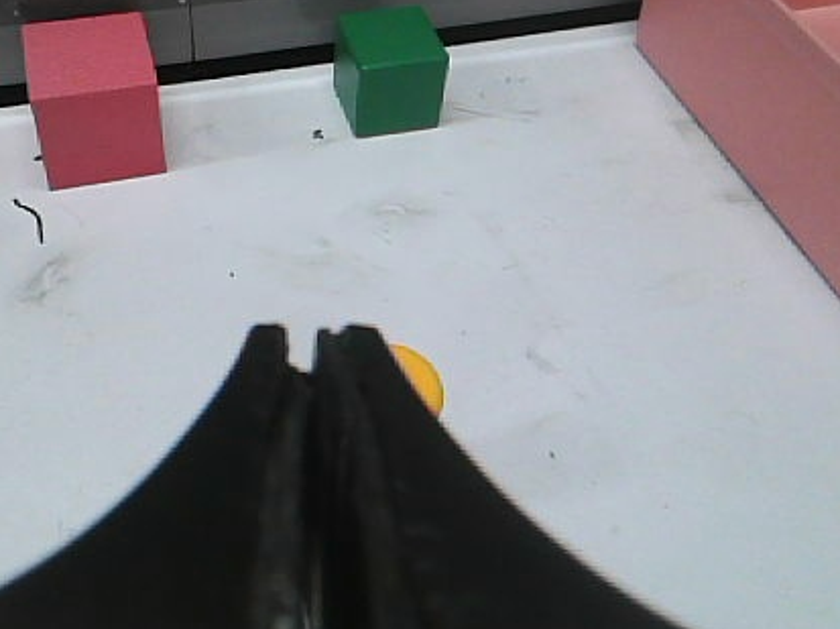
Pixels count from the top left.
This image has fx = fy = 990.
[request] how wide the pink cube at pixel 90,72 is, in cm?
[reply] 5.8 centimetres
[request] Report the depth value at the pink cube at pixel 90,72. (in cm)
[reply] 47.6 centimetres
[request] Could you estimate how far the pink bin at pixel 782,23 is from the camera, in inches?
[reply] 18.3 inches
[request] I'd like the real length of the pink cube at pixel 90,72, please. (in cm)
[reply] 8.2 centimetres
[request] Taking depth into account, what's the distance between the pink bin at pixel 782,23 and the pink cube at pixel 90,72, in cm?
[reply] 32.4 centimetres
